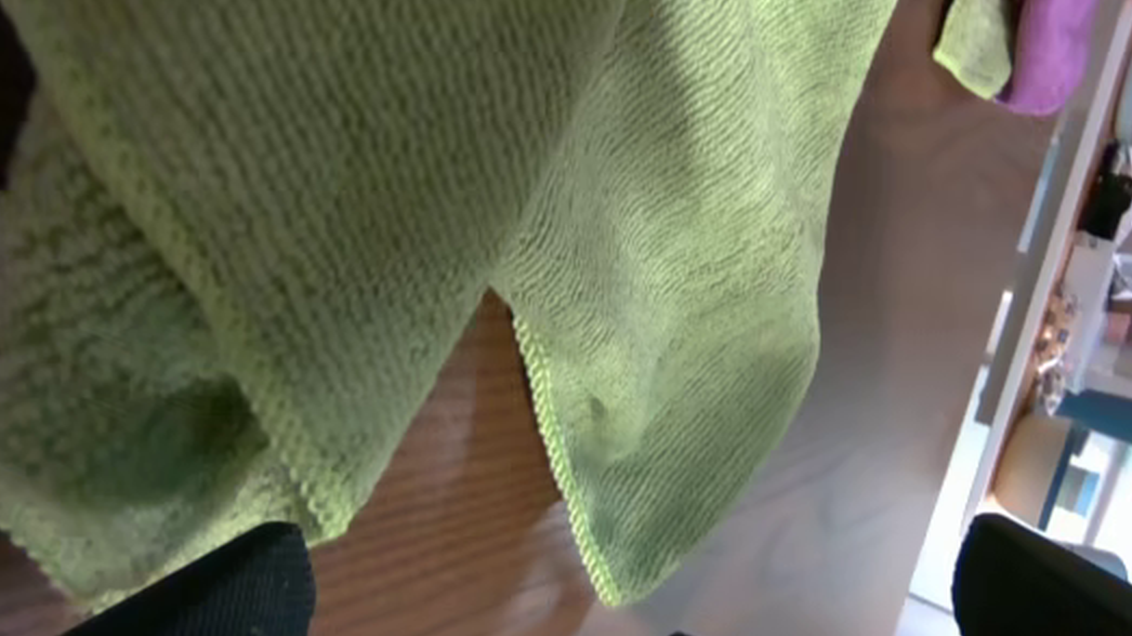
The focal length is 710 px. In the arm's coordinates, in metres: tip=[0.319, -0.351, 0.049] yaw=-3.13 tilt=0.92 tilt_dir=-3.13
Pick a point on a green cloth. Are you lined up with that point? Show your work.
Green cloth: at (386, 115)
Going straight down, the gripper lands at: (358, 402)
Error right in the picture ≈ 0.000 m
Error up in the picture ≈ 0.054 m
Picture right, in the arm's axes = (cos(yaw), sin(yaw)) = (cos(-3.13), sin(-3.13)) = (-1.000, -0.012)
Picture up, in the arm's axes = (-sin(yaw), cos(yaw)) = (0.012, -1.000)
Move = error right × picture right + error up × picture up = 0.000 × (-1.000, -0.012) + 0.054 × (0.012, -1.000) = (0.001, -0.054) m
Goal = tip + move = (0.319, -0.351) + (0.001, -0.054) = (0.320, -0.405) m
Length of the move = √(0.001² + (-0.054)²) = 0.054 m
Lined up (within 0.02 m)? 0.054 ≥ 0.02, so no
